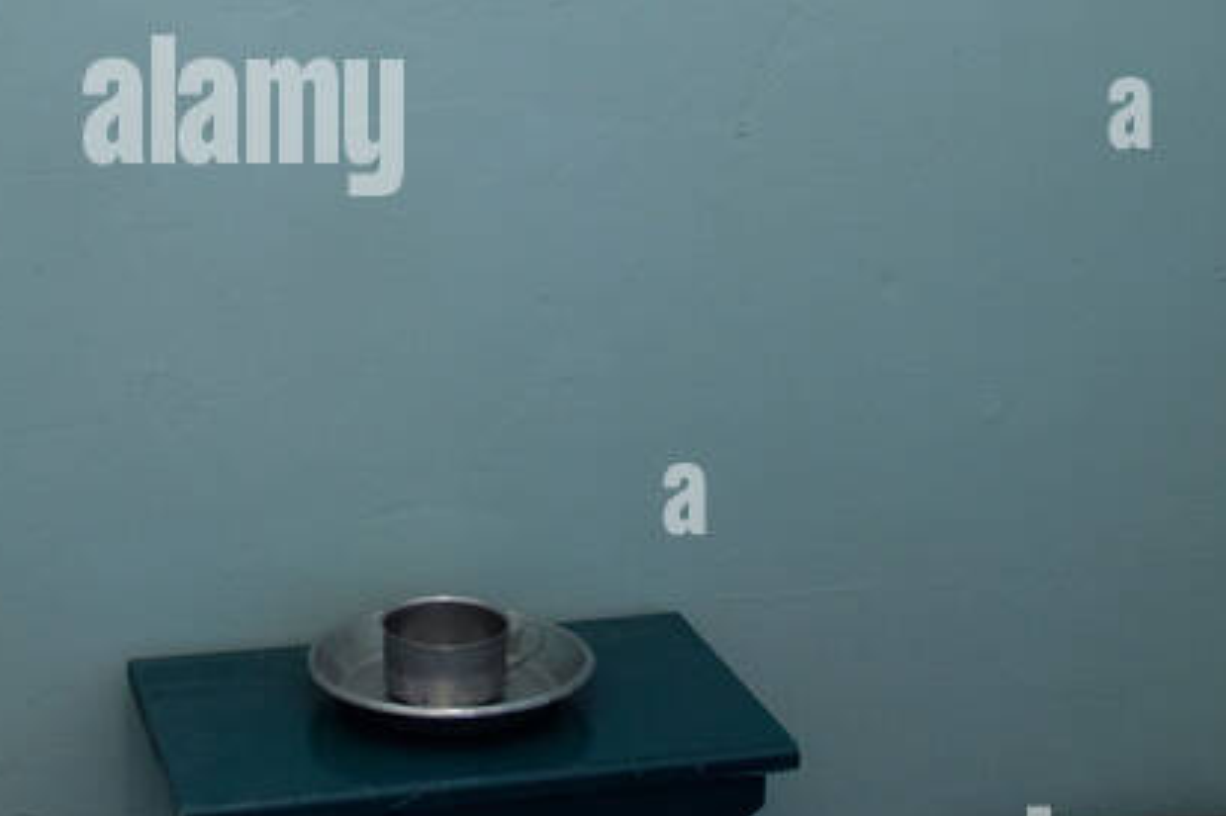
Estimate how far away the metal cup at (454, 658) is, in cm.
288.1
